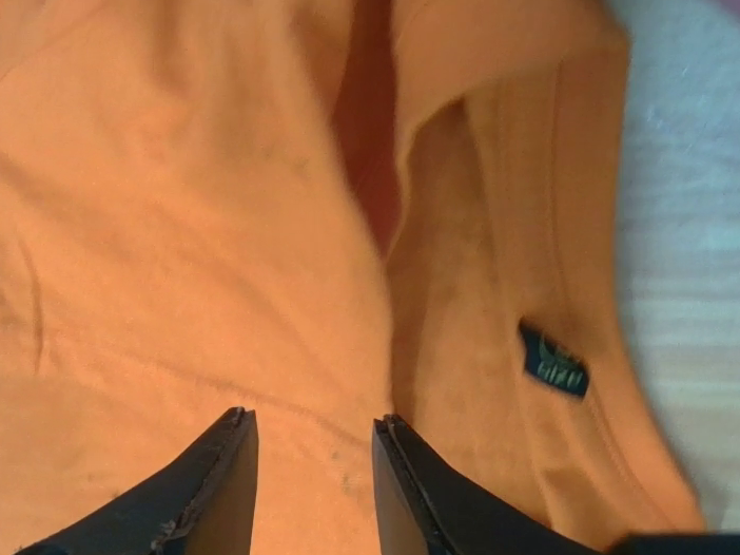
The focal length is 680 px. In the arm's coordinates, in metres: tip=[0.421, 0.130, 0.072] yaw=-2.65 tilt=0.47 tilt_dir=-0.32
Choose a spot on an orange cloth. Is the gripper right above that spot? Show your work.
Orange cloth: at (24, 175)
Spot straight below the gripper: (372, 315)
Error right in the picture: about -0.114 m
Error up in the picture: about 0.028 m
Picture right, in the arm's axes = (cos(yaw), sin(yaw)) = (cos(-2.65), sin(-2.65)) = (-0.882, -0.472)
Picture up, in the arm's axes = (-sin(yaw), cos(yaw)) = (0.472, -0.882)
Move = error right * picture right + error up * picture up = -0.114 * (-0.882, -0.472) + 0.028 * (0.472, -0.882) = (0.114, 0.029) m
Goal = tip + move = (0.421, 0.130) + (0.114, 0.029) = (0.535, 0.159) m
Length of the move = sqrt(0.114^2 + 0.029^2) = 0.118 m
Lined up (within 0.02 m)? 0.118 >= 0.02, so no
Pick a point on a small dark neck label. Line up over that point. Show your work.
Small dark neck label: at (559, 370)
Spot straight below the gripper: (372, 315)
Error right in the picture: about 0.051 m
Error up in the picture: about -0.005 m
Picture right, in the arm's axes = (cos(yaw), sin(yaw)) = (cos(-2.65), sin(-2.65)) = (-0.882, -0.472)
Picture up, in the arm's axes = (-sin(yaw), cos(yaw)) = (0.472, -0.882)
Move = error right * picture right + error up * picture up = 0.051 * (-0.882, -0.472) + (-0.005) * (0.472, -0.882) = (-0.047, -0.020) m
Goal = tip + move = (0.421, 0.130) + (-0.047, -0.020) = (0.374, 0.110) m
Length of the move = sqrt((-0.047)^2 + (-0.020)^2) = 0.051 m
Lined up to begin with (within 0.02 m)? 0.051 >= 0.02, so no
